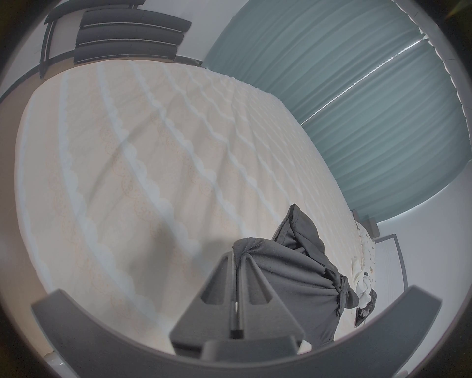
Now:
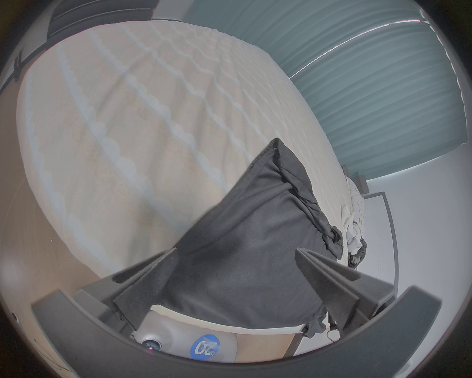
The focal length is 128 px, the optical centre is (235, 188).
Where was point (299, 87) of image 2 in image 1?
[310, 133]
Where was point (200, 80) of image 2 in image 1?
[212, 151]
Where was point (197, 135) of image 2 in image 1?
[203, 233]
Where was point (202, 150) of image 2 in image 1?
[208, 252]
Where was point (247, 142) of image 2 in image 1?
[259, 228]
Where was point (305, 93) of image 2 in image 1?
[316, 138]
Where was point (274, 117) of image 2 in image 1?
[289, 183]
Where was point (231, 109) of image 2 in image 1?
[245, 187]
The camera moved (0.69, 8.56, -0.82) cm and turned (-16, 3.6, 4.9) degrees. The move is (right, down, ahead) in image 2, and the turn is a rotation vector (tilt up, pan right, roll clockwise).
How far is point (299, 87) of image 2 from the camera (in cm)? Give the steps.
Same point in image 1: (310, 133)
Lens distortion: too large to triangulate
Estimated depth ≈ 106.6 cm
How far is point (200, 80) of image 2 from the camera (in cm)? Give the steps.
Same point in image 1: (212, 151)
Lens distortion: too large to triangulate
Estimated depth ≈ 18.4 cm
